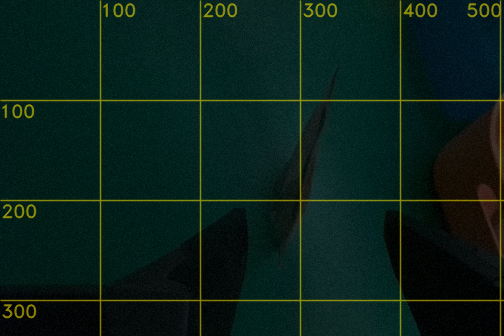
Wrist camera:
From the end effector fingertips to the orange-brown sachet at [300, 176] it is 1.2 inches.
